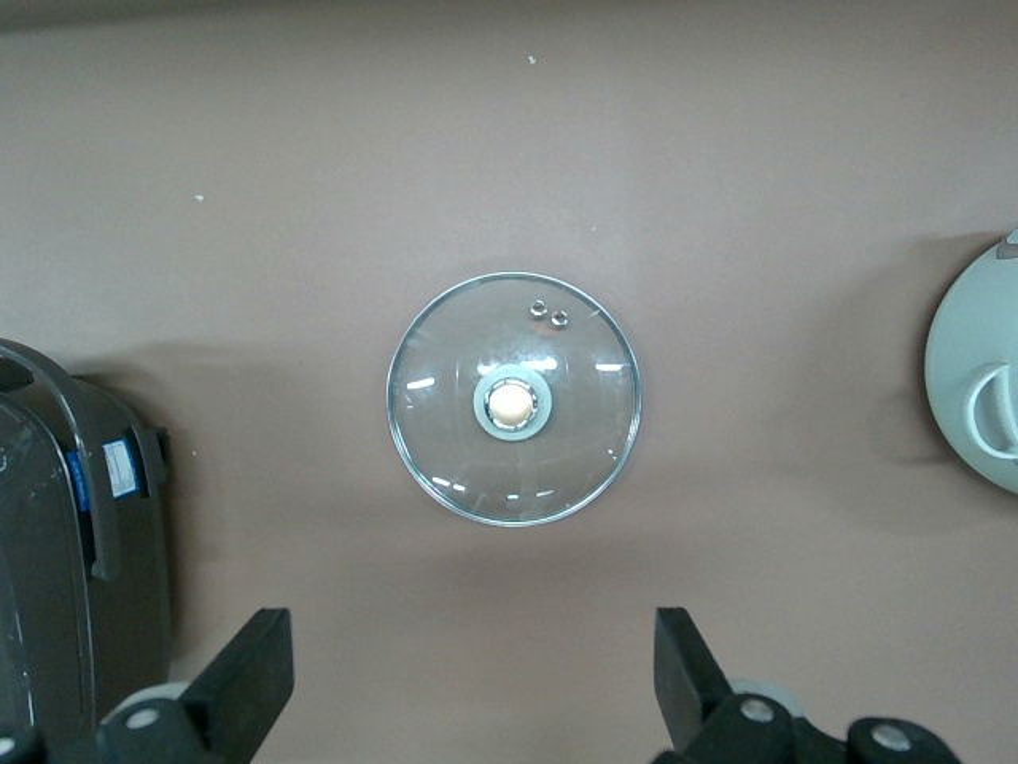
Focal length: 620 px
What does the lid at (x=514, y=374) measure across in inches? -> 9.4 inches
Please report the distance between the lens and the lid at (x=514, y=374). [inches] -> 22.0 inches
